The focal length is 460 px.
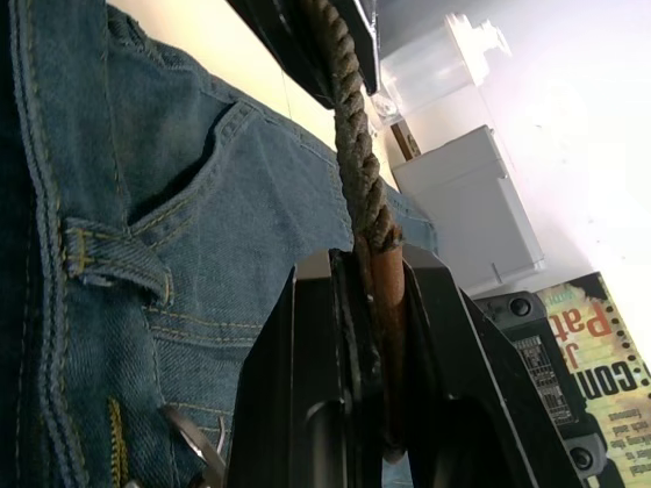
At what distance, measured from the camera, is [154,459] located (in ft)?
0.405

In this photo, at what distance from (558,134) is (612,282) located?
0.754 feet

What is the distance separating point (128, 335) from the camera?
0.432 ft

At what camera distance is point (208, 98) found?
0.771 ft

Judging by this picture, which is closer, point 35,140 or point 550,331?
point 35,140

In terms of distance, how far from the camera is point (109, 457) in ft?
0.365

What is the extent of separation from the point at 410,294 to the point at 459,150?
20.37 inches

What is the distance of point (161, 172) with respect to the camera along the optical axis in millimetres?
185

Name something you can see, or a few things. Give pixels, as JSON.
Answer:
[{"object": "belt", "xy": [362, 177]}]

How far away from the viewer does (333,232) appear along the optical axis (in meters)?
0.322

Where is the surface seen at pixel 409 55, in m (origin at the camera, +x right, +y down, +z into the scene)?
(0.097, -0.218, 0.526)

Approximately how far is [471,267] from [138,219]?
45.9 centimetres

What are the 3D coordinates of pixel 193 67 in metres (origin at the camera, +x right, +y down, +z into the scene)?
(-0.066, -0.088, 0.227)

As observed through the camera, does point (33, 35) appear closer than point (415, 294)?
No

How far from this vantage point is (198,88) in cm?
22.8

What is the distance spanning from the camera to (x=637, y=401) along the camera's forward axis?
0.507 metres

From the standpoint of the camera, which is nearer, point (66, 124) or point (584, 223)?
point (66, 124)
